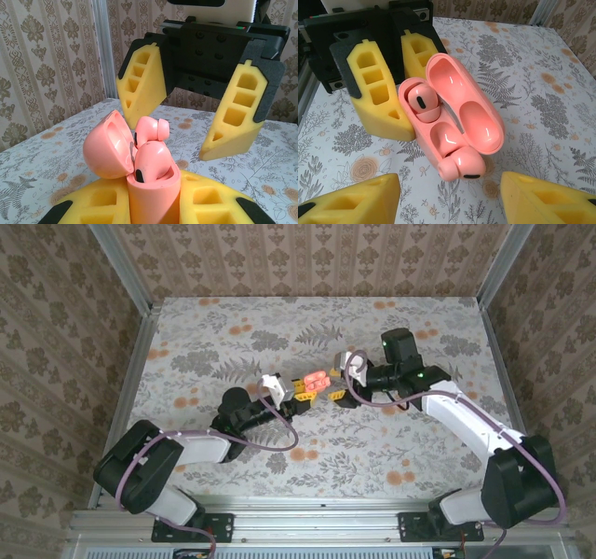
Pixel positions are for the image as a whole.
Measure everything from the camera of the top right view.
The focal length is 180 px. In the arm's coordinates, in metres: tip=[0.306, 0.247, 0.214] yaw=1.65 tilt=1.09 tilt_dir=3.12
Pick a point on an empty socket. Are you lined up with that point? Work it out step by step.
Empty socket: at (446, 137)
Going straight down, the gripper lands at: (450, 181)
Gap right in the picture ~ -0.002 m
Gap up in the picture ~ 0.022 m
Picture right, in the arm's axes = (cos(yaw), sin(yaw)) = (cos(1.65), sin(1.65)) = (-0.079, 0.997)
Picture up, in the arm's axes = (-sin(yaw), cos(yaw)) = (-0.997, -0.079)
Move = gap right * picture right + gap up * picture up = -0.002 * (-0.079, 0.997) + 0.022 * (-0.997, -0.079) = (-0.022, -0.004) m
New position = tip + move = (0.306, 0.247) + (-0.022, -0.004) = (0.284, 0.243) m
Length of the move = sqrt((-0.022)**2 + (-0.004)**2) = 0.022 m
Lined up (within 0.02 m)? 0.022 >= 0.02, so no
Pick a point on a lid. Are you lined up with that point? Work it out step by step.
Lid: at (477, 105)
Going straight down, the gripper lands at: (450, 181)
Gap right in the picture ~ 0.009 m
Gap up in the picture ~ 0.029 m
Picture right, in the arm's axes = (cos(yaw), sin(yaw)) = (cos(1.65), sin(1.65)) = (-0.079, 0.997)
Picture up, in the arm's axes = (-sin(yaw), cos(yaw)) = (-0.997, -0.079)
Move = gap right * picture right + gap up * picture up = 0.009 * (-0.079, 0.997) + 0.029 * (-0.997, -0.079) = (-0.030, 0.007) m
New position = tip + move = (0.306, 0.247) + (-0.030, 0.007) = (0.276, 0.254) m
Length of the move = sqrt((-0.030)**2 + 0.007**2) = 0.031 m
Lined up (within 0.02 m)? 0.031 >= 0.02, so no
